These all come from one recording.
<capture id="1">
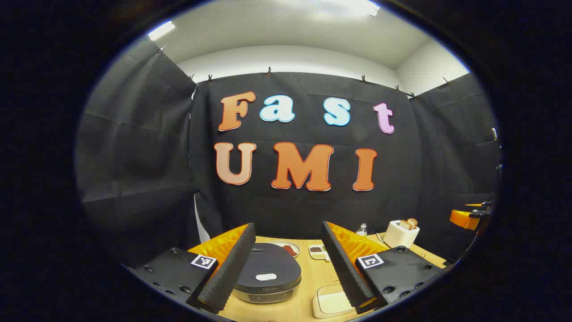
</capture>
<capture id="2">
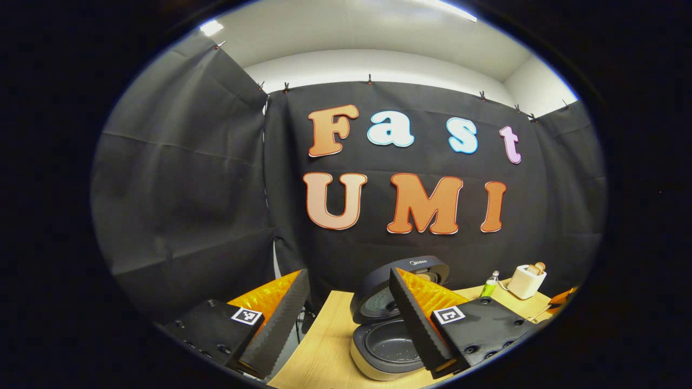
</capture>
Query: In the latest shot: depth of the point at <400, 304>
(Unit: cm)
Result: 10.4 cm
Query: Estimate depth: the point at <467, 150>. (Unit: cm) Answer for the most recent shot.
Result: 67.0 cm
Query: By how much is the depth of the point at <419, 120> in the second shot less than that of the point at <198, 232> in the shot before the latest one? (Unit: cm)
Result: 14.5 cm
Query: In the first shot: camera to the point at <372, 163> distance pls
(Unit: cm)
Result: 75.3 cm
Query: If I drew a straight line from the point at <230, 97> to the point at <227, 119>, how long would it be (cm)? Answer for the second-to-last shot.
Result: 20.3 cm
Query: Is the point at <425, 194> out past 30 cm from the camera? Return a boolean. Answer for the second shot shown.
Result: true
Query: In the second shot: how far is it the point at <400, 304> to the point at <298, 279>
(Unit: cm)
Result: 8.7 cm
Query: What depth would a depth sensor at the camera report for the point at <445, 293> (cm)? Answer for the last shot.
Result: 8.8 cm
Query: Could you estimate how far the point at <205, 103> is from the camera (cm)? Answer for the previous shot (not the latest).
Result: 94.2 cm
